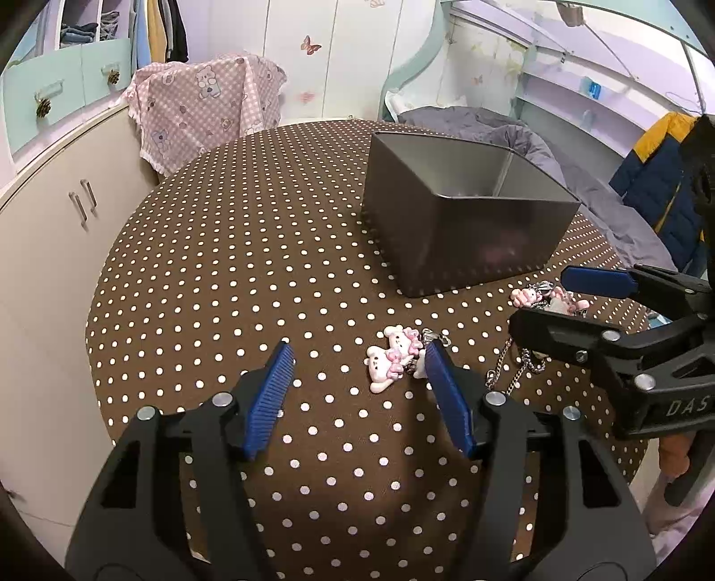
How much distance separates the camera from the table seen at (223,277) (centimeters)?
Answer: 15.3 cm
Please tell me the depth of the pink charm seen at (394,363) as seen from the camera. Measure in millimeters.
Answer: 125 mm
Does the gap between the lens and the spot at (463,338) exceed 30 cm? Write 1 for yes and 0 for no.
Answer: 0
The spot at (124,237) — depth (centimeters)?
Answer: 16.8 cm
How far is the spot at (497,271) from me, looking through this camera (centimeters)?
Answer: 16.9 cm
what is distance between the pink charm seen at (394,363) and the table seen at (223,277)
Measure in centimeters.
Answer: 11.0 cm
